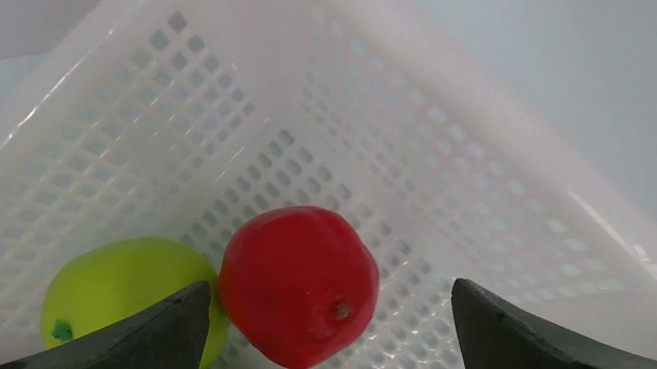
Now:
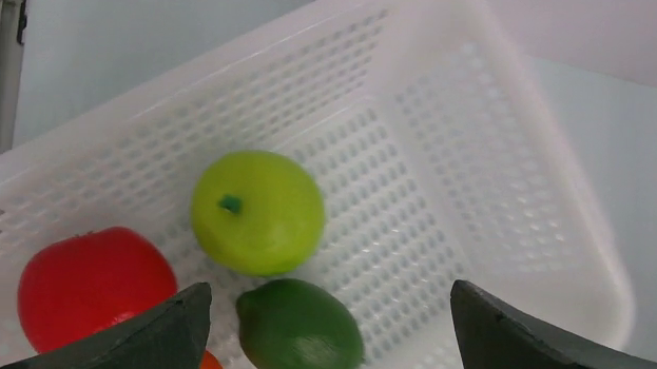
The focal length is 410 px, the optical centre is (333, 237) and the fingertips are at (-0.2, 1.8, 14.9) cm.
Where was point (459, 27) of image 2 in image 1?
out of view
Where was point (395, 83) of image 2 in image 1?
[290, 91]
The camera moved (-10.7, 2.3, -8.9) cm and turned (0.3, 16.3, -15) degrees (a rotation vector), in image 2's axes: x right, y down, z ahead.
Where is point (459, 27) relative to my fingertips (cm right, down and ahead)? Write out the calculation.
In image 1: out of view, so can't triangulate
Depth by eye ≈ 23.5 cm
Right of the camera = (x − centre x) × depth ÷ focal length = (459 − 333) × 23.5 ÷ 410 = 7.2 cm
Down from the camera = (y − centre y) × depth ÷ focal length = (27 − 237) × 23.5 ÷ 410 = -12.0 cm
Offset = (right, down, depth) − fingertips = (7.2, -12.0, 23.5) − (-0.2, 1.8, 14.9) = (7.4, -13.8, 8.6) cm
Between the fingers? no
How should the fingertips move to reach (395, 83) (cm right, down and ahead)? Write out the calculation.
In image 1: (290, 91)
Lens distortion: small
With the camera's turn undone = (290, 91) rotated by (-0.3, -16.3, 15) degrees = (210, 63)
Disparity in x = 210 − 395 = -185 px
Pixels from centre = 210 − 333 = -123 px
Depth = (focal length × move right − pixels from centre × move ahead) ÷ disparity = (410 × (-10.7) − (-123) × (-8.9)) ÷ (-185) = (-4387 − 1094.7) ÷ (-185) = -5481.7 ÷ (-185) = 29.6 cm
Right of the camera = (x − centre x) × depth ÷ focal length = (395 − 333) × 29.6 ÷ 410 = 4.5 cm
Down from the camera = (y − centre y) × depth ÷ focal length = (83 − 237) × 29.6 ÷ 410 = -11.1 cm
Offset = (right, down, depth) − fingertips = (4.5, -11.1, 29.6) − (-0.2, 1.8, 14.9) = (4.7, -12.9, 14.7) cm
Between the fingers? no
